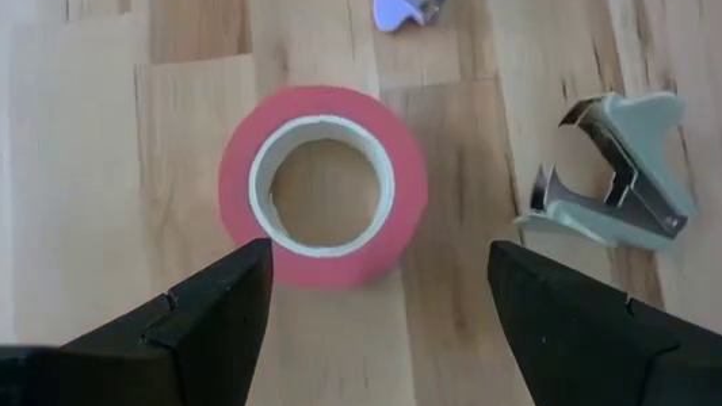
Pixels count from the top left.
Relative to the camera, the pink tape roll @ 324,187 sits at a depth of 0.15 meters.
Of pixel 648,117 and pixel 569,27, the one farther from the camera is pixel 569,27.
The distance between the lens and pixel 579,157 is 0.16 meters.
Relative to the camera, pixel 398,398 sits at a depth of 0.15 meters.
